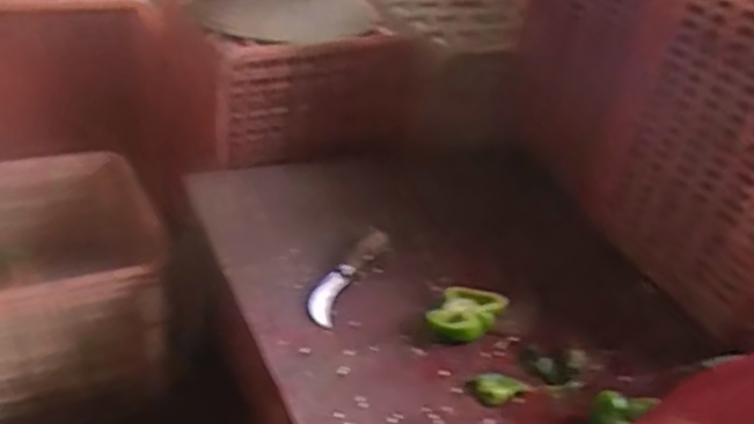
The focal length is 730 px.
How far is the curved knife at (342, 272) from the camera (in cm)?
86.3
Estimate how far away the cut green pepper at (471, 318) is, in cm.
81.1
